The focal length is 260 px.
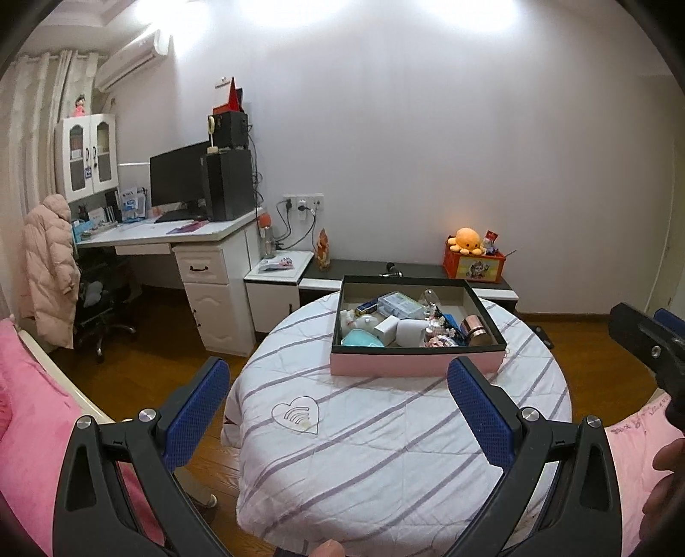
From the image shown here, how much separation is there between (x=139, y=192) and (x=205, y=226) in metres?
1.094

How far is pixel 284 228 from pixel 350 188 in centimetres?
47.0

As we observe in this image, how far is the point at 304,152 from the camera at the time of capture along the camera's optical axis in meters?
1.361

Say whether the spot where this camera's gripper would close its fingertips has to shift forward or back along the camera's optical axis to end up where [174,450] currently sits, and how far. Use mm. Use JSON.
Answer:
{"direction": "back", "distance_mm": 73}

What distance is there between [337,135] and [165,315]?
1.779m

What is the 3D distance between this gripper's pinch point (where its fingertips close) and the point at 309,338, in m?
0.344

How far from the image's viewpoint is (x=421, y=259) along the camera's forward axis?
1533 millimetres

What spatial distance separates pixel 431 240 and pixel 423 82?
942mm

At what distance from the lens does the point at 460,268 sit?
1303 mm

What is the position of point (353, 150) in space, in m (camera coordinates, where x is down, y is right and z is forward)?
(-0.727, 0.096, 1.322)

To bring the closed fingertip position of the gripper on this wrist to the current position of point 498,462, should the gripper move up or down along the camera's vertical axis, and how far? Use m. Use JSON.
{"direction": "down", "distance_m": 0.022}

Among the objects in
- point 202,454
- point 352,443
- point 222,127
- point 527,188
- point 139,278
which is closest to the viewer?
point 352,443

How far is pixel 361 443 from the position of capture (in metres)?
0.277

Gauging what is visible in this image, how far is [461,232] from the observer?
1277mm

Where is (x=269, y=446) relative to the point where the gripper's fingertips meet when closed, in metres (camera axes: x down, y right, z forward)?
(0.167, -0.081, 0.142)

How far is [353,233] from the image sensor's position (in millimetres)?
1530

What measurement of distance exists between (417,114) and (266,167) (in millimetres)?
919

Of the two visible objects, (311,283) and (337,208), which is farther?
(337,208)

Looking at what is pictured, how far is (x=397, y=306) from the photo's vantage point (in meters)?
0.490

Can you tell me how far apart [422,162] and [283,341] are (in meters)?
1.272

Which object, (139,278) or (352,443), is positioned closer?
(352,443)

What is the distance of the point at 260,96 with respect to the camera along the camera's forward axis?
4.038ft

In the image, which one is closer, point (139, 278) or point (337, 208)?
point (337, 208)

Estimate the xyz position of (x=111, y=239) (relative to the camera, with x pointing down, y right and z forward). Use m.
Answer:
(-0.267, -1.400, 1.190)

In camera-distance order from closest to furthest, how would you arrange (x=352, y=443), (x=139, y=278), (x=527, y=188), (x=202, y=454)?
(x=352, y=443) → (x=202, y=454) → (x=527, y=188) → (x=139, y=278)

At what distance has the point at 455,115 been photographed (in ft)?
3.733

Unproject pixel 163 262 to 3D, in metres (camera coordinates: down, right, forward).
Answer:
(-0.170, -1.463, 1.891)
